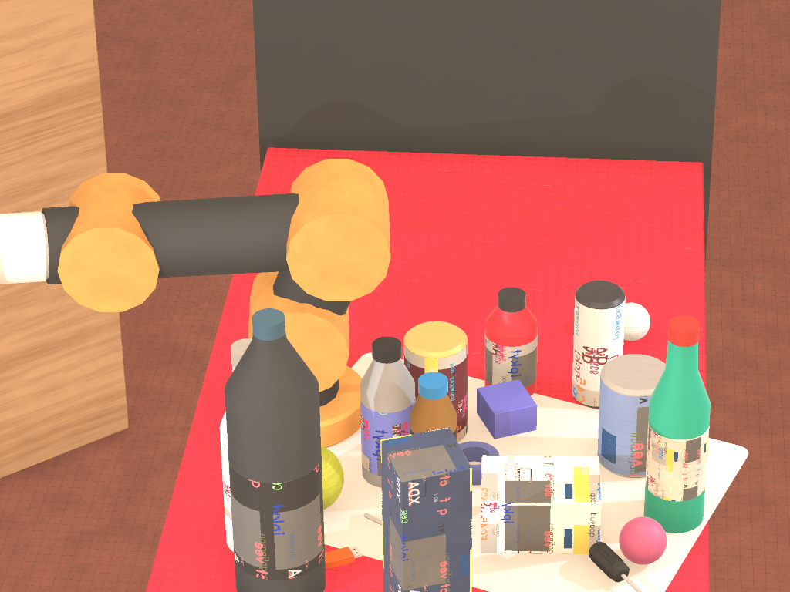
* **the spot at pixel column 90, row 339 compared to the ball near column 643, row 540, nearer:** ball near column 643, row 540
* **the spot at pixel column 467, row 501 z-depth (cm):** 235
* **distance camera to the spot at pixel column 665, row 528 (cm):** 259
* **farthest of the bottle near column 383, row 403 and the spot at pixel column 65, row 193:** spot at pixel column 65, row 193
* **measured distance the spot at pixel column 10, row 580 to the bottle near column 383, row 403 (cm):** 158
* **depth at the plug near column 341, row 556 (cm):** 255
* **the spot at pixel column 10, row 580 distance to camera (cm):** 403
* **estimated 3D distance, the ball near column 643, row 540 to the plug near column 341, row 556 (cm):** 30
